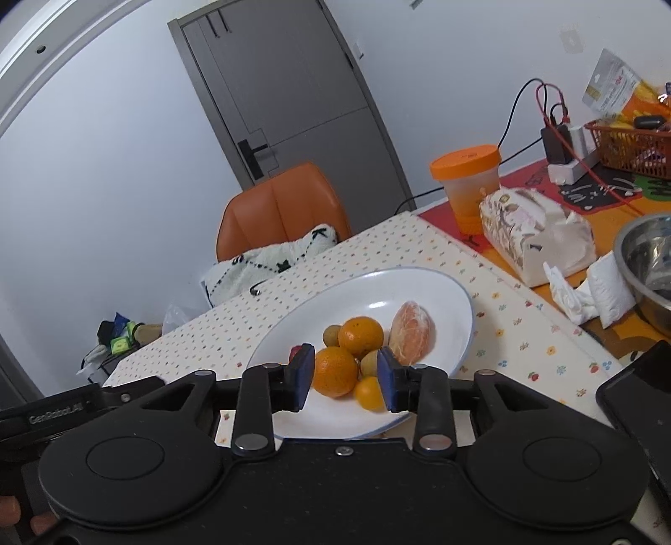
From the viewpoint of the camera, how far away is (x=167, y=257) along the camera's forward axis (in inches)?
64.32

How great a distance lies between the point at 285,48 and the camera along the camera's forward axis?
1375mm

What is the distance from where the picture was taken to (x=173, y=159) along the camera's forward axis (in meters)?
1.47

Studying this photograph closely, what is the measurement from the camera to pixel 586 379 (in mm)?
154

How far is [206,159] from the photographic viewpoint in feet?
4.97

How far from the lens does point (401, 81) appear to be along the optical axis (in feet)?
3.89

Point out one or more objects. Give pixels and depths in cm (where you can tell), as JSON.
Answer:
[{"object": "small yellow-orange fruit", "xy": [369, 392], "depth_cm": 20.4}, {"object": "red basket", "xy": [629, 147]}, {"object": "orange-lidded cup", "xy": [468, 185], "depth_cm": 36.4}, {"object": "peeled citrus", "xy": [411, 338], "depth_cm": 24.2}, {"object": "white plate", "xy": [445, 294], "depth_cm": 26.2}, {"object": "tissue pack", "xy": [533, 235], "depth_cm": 23.9}]

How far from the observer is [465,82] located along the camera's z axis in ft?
2.71

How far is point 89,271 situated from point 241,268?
1481 millimetres

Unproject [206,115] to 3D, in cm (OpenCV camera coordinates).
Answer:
(-74.6, -87.9, 141.6)

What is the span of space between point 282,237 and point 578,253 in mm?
885

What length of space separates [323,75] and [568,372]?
1788mm

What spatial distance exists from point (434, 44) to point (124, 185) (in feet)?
5.66

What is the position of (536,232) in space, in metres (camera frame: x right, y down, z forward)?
(0.169, -0.039, 0.238)

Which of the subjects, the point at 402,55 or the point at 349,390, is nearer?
the point at 349,390

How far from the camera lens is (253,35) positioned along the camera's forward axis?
1.30 meters

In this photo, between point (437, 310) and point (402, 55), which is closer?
point (437, 310)

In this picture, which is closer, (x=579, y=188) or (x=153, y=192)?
(x=579, y=188)
